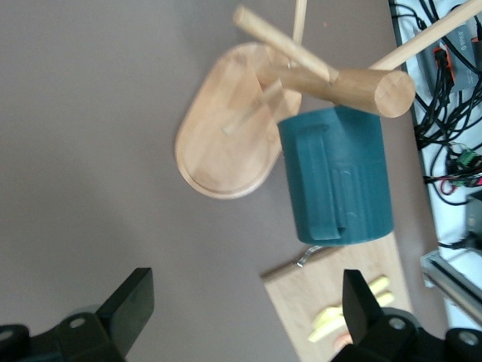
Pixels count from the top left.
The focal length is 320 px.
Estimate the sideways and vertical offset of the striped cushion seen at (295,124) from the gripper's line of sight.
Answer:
No striped cushion in view.
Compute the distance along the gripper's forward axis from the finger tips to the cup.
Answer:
0.057 m.
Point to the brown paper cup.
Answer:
Not in frame.
